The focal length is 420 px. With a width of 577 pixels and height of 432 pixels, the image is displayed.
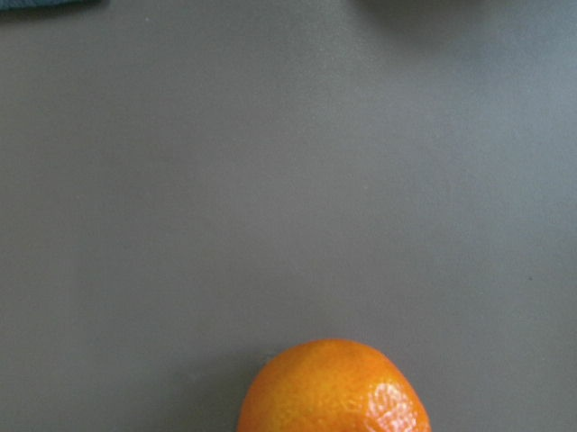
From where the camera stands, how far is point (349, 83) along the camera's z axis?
203 mm

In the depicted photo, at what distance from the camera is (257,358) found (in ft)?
0.62

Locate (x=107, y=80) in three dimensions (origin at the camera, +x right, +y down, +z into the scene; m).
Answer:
(-0.087, -0.064, 0.199)

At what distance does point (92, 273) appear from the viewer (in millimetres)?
191

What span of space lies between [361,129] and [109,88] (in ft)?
0.40

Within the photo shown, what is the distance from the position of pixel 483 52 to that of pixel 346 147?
8.5cm

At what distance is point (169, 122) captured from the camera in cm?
19.8

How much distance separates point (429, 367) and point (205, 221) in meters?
0.12

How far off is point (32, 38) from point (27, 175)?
6.7 cm

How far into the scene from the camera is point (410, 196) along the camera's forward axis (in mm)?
199

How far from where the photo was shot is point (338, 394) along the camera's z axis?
0.14 metres

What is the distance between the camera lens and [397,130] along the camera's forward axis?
7.94 inches

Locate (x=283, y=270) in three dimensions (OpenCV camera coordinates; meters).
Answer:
(-0.003, 0.026, 0.194)

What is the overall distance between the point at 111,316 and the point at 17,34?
0.14 meters

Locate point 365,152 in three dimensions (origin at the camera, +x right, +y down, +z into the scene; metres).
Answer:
(0.036, -0.030, 0.200)

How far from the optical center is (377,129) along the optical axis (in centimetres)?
20.2

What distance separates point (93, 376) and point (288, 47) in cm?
17.9

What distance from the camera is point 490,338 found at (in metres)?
0.20
